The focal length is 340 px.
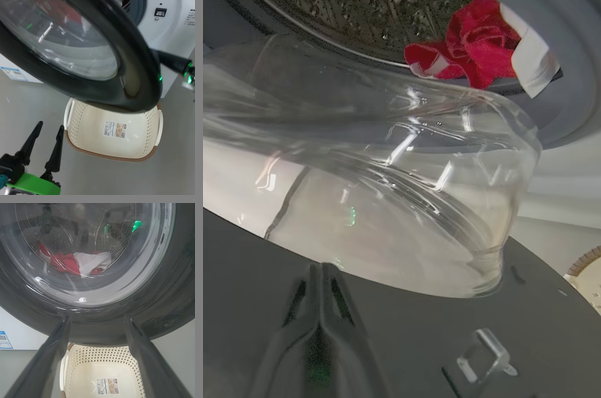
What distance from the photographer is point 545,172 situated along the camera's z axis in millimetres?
437

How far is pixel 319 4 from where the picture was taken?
0.363 m

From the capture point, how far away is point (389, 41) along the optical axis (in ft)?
1.377

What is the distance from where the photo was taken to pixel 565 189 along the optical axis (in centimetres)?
44.6

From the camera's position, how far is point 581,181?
420mm

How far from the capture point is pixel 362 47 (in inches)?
15.69

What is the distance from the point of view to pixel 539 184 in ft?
1.517

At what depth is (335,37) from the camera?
380 millimetres

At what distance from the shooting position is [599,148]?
0.332 m
